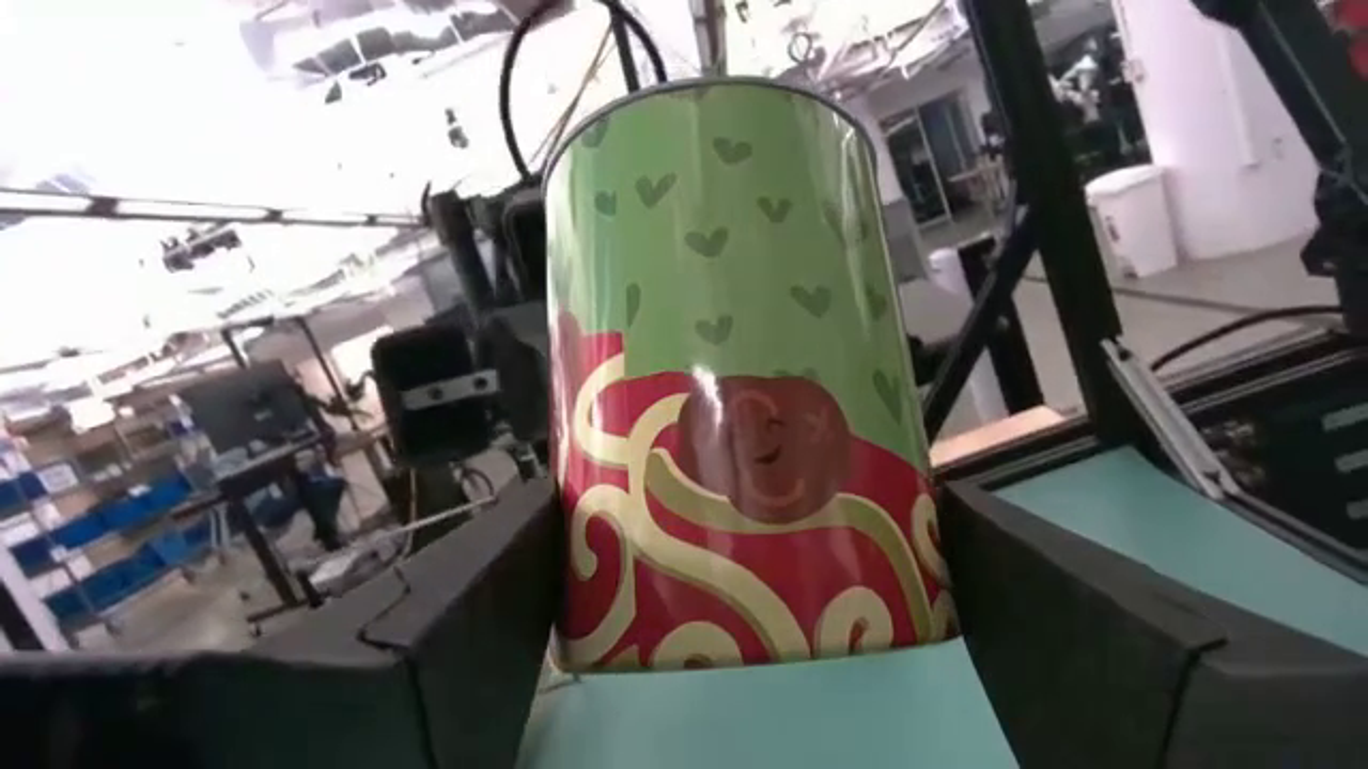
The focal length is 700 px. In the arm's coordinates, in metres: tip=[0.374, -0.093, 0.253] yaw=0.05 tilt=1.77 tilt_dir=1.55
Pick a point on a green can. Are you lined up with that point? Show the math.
Green can: at (738, 385)
Going straight down, the gripper lands at: (754, 511)
Error right in the image ≈ 0.004 m
Error up in the image ≈ -0.017 m (measured in the arm's xy plane; from this camera angle, the point appears above the landing spot)
Image right, in the arm's axes = (cos(yaw), sin(yaw)) = (cos(0.05), sin(0.05)) = (0.999, 0.050)
Image up, in the arm's axes = (-sin(yaw), cos(yaw)) = (-0.050, 0.999)
Move = error right × image right + error up × image up = 0.004 × (0.999, 0.050) + (-0.017) × (-0.050, 0.999) = (0.005, -0.017) m
Goal = tip + move = (0.374, -0.093) + (0.005, -0.017) = (0.379, -0.110) m
Distance to move = √(0.005² + (-0.017)²) = 0.018 m
Lined up (within 0.02 m)? 0.018 < 0.02, so yes
